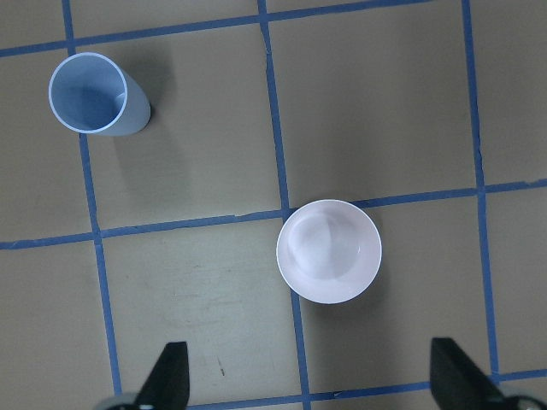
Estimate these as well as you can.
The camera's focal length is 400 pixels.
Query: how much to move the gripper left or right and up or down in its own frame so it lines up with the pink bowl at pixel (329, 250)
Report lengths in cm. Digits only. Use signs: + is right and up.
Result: 5.2, -3.5
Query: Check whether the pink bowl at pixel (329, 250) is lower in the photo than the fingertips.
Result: no
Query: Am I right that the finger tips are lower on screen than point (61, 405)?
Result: no
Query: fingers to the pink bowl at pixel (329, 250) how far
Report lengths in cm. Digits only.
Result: 33.6
